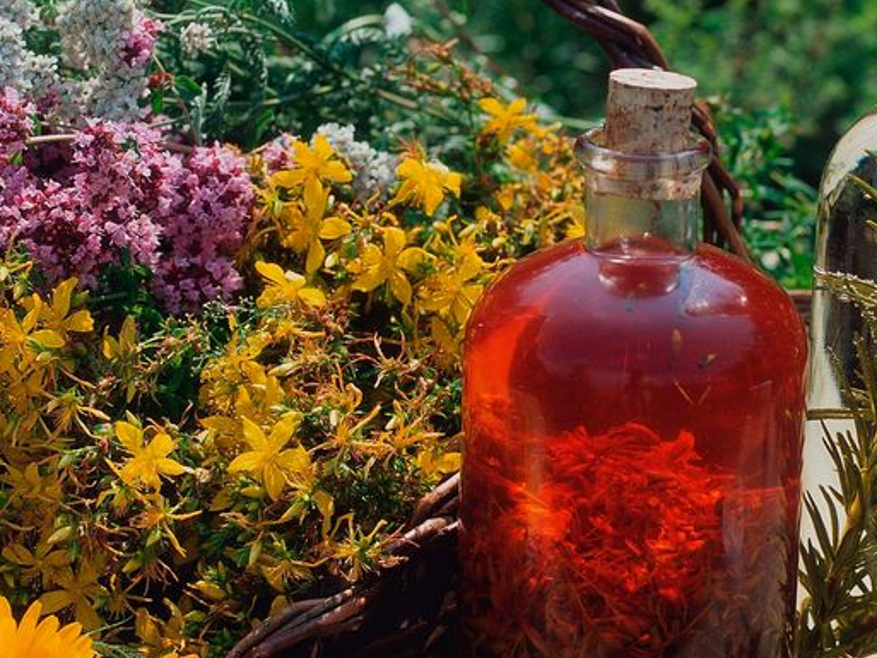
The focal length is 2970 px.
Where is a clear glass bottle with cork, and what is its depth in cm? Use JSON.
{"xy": [628, 475], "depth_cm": 79.6}
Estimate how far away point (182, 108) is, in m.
0.957
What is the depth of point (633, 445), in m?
0.794
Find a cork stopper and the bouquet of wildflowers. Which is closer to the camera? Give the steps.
Cork stopper: at (645, 137), depth ≈ 79.9 cm
Bouquet of wildflowers: at (120, 301), depth ≈ 89.7 cm
Compare the depths: 79.9 < 89.7
Answer: cork stopper
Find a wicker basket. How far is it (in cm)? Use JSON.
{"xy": [416, 561], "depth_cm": 86.5}
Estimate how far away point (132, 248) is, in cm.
88.1
